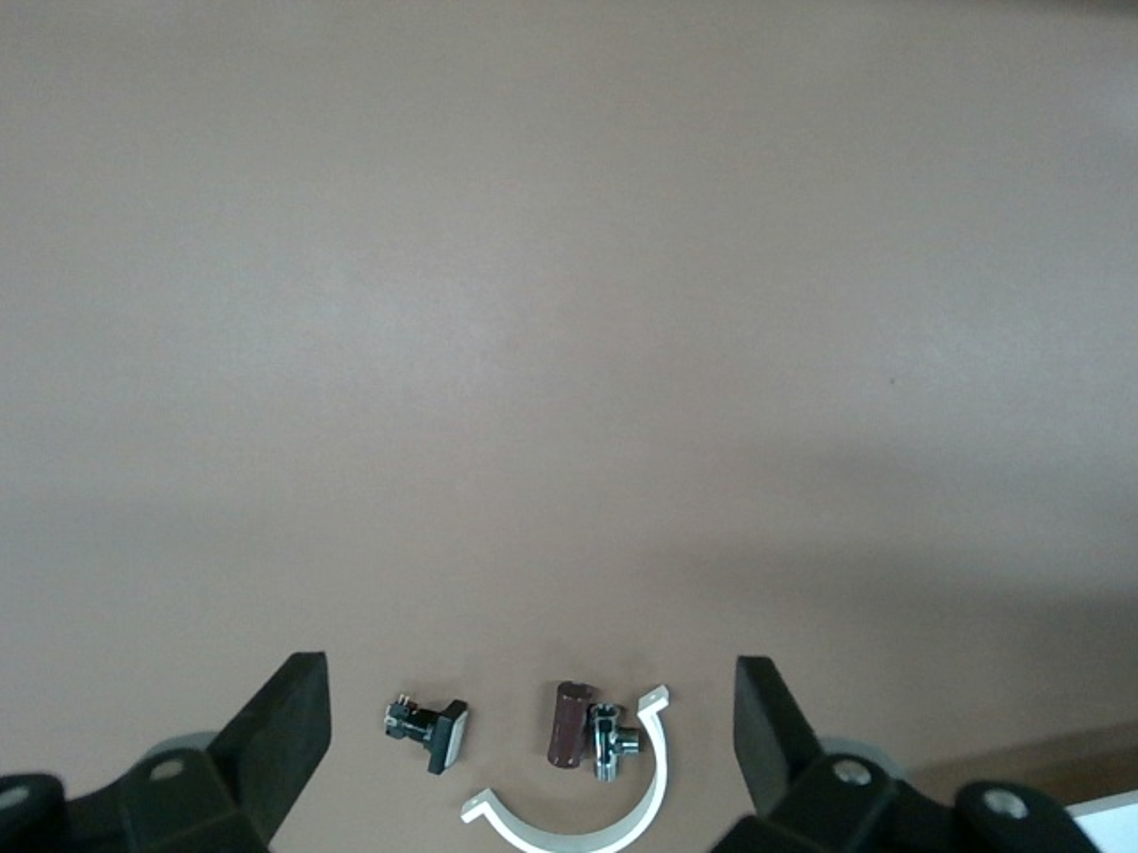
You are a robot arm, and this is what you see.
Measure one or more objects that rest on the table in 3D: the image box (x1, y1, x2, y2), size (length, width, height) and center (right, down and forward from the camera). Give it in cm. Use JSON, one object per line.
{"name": "dark brown cylinder", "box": [548, 681, 594, 768], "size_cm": [6.5, 2.9, 2.5], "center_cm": [0.2, 24.1, 55.9]}
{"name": "black metal connector", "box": [384, 695, 469, 775], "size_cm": [6.8, 4.8, 2.9], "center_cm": [-12.0, 25.3, 56.6]}

